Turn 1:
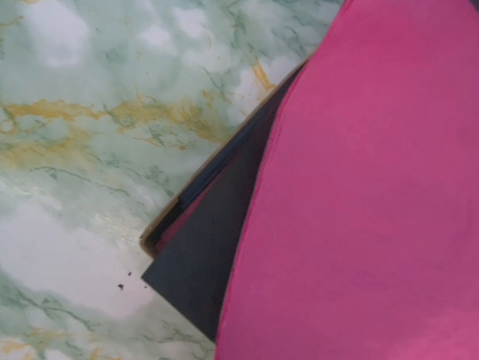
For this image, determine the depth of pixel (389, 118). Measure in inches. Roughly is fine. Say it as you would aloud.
five inches
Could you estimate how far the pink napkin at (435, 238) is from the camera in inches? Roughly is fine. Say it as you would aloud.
five inches
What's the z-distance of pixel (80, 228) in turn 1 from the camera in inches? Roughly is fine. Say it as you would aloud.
six inches
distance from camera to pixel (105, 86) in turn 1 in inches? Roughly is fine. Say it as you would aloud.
seven inches
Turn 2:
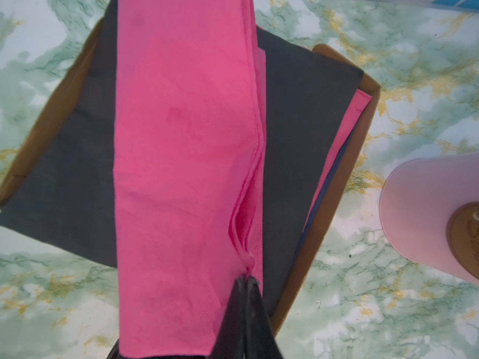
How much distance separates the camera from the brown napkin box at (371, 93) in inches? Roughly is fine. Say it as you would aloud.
six inches
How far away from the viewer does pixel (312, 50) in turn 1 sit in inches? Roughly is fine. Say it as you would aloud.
seven inches
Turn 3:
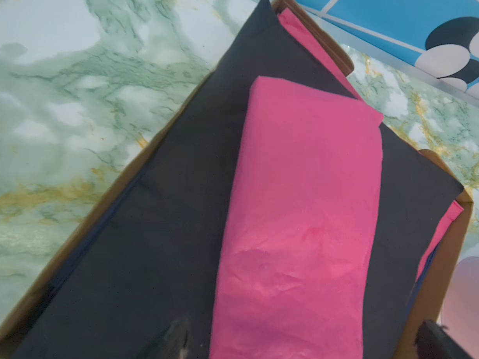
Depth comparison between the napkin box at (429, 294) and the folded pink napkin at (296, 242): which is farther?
the napkin box
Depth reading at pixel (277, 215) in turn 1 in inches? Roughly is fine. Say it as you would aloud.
five inches
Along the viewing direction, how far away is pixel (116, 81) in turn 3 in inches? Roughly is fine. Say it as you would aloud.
seven inches
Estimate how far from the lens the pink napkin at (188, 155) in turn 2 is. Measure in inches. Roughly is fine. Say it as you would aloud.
five inches
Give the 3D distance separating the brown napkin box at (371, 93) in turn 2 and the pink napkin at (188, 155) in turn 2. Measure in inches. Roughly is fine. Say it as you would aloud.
six inches
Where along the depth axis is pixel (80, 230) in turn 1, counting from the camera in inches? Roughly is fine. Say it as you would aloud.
six inches
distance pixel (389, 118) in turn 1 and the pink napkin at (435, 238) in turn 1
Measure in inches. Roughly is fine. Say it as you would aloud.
two inches
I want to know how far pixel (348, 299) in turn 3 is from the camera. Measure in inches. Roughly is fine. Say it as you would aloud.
six inches
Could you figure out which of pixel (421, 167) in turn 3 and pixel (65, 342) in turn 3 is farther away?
pixel (421, 167) in turn 3
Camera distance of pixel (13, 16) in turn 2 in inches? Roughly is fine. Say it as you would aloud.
seven inches
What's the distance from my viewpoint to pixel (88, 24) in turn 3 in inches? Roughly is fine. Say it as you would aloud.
seven inches
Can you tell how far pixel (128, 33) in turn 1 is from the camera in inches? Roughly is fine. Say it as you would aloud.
seven inches
